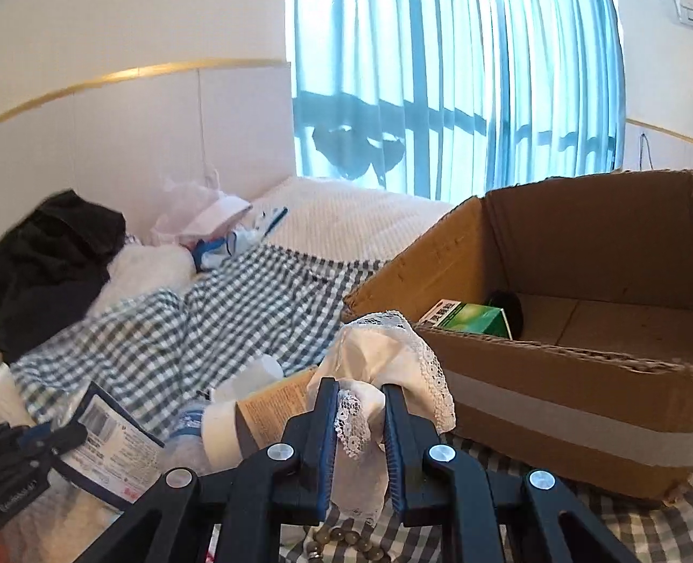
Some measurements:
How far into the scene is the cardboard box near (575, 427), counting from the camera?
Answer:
12.3 cm
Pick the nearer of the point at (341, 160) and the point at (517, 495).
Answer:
the point at (517, 495)
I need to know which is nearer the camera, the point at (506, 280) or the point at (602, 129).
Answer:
the point at (506, 280)
